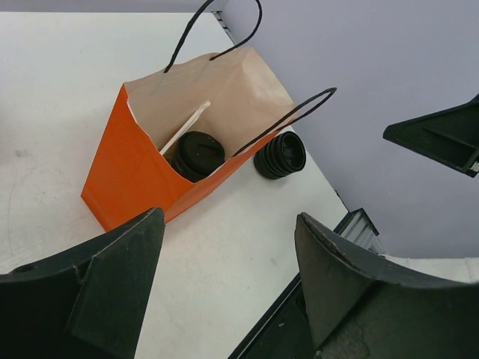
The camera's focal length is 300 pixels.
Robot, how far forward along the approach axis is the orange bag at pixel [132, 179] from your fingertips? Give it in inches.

4.7in.

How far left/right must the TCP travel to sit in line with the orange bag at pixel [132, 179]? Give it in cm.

Left 11.1cm.

